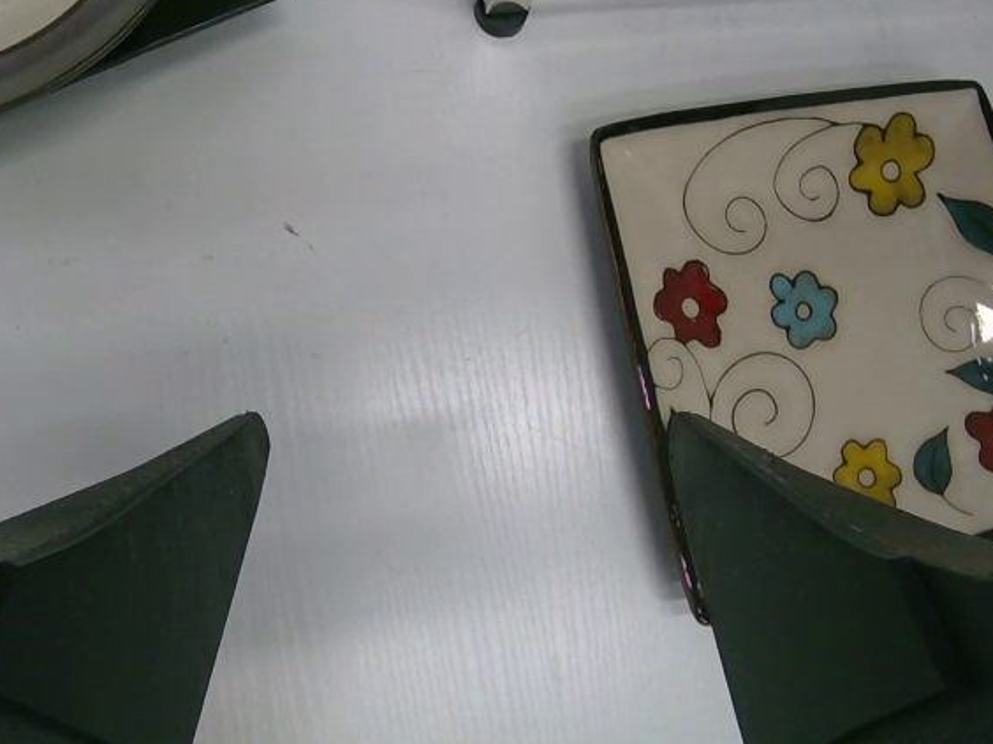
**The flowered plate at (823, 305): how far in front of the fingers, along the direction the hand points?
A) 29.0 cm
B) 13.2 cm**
B)

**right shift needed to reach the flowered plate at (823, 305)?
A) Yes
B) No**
A)

